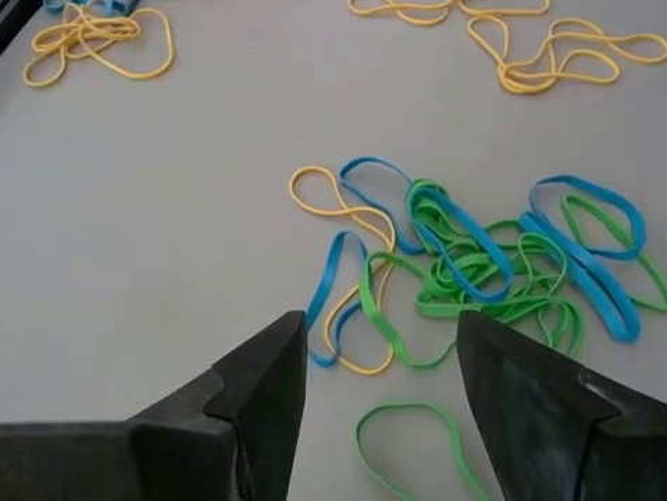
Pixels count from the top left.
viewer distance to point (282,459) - 8 centimetres
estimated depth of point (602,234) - 25 centimetres
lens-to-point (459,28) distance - 34 centimetres
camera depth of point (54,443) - 4 centimetres
